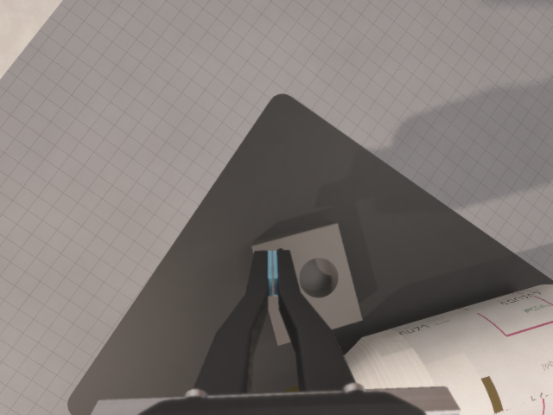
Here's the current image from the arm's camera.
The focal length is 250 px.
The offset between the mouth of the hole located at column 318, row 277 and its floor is 1.4 cm.
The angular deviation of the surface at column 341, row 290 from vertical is 90 deg.
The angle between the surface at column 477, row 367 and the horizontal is 37 deg.
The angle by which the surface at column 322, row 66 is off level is 0 deg.
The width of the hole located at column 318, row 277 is 2.4 cm.
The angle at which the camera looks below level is 86 deg.
